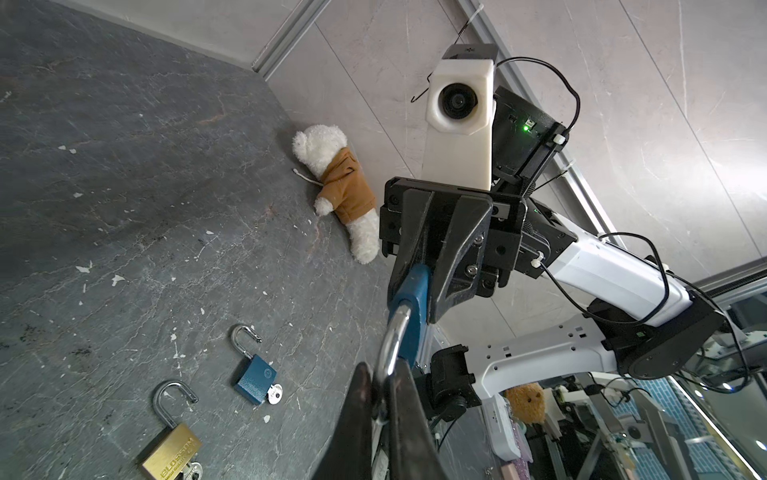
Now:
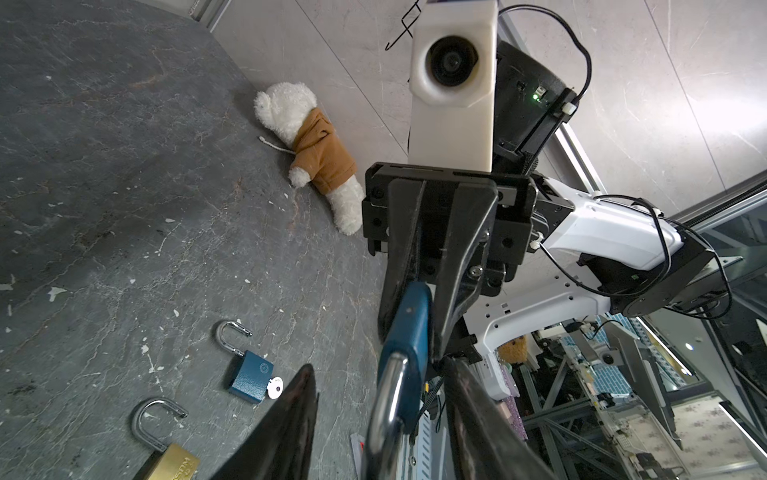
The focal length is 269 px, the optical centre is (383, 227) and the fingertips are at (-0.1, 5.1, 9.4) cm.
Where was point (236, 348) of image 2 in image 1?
[246, 351]
